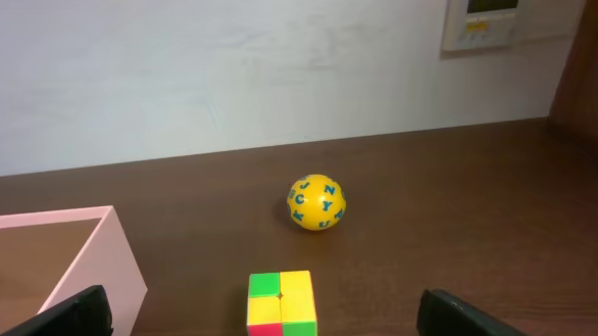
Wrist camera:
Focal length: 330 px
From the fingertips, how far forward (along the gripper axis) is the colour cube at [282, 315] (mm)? around 102 mm
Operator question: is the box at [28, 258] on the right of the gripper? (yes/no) no
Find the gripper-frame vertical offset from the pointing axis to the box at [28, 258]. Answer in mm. down 123 mm
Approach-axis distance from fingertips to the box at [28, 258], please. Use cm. around 17.8 cm
